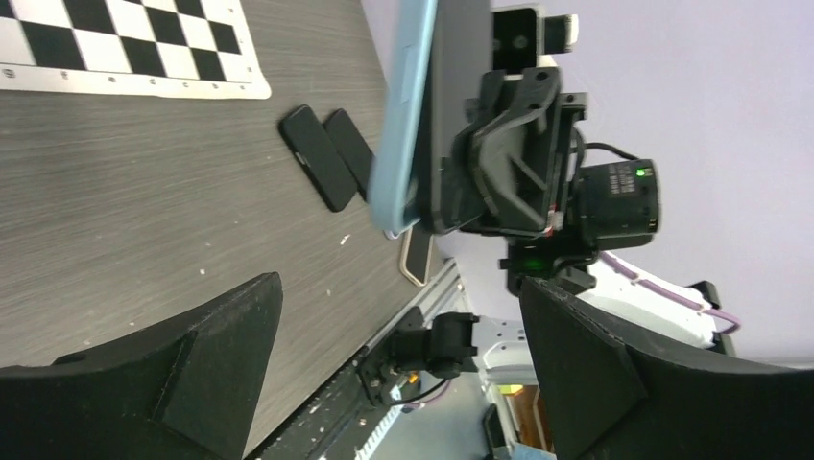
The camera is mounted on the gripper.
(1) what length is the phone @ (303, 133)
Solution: It comes to about 151mm.
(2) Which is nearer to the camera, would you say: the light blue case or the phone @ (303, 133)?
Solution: Should be the light blue case.
